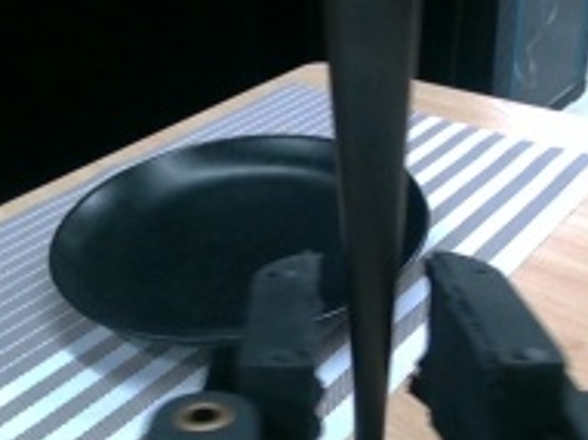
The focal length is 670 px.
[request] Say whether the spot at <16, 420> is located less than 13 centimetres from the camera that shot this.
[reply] No
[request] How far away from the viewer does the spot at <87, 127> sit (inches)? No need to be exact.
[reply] I'd say 51 inches.
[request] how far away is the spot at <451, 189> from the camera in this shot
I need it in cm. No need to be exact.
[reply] Maybe 44 centimetres.
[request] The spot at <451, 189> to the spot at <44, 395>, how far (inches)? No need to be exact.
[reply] roughly 11 inches
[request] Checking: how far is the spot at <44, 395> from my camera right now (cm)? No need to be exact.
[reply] Estimated at 31 centimetres.
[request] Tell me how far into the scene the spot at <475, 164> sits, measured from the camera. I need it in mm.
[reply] Estimated at 466 millimetres.
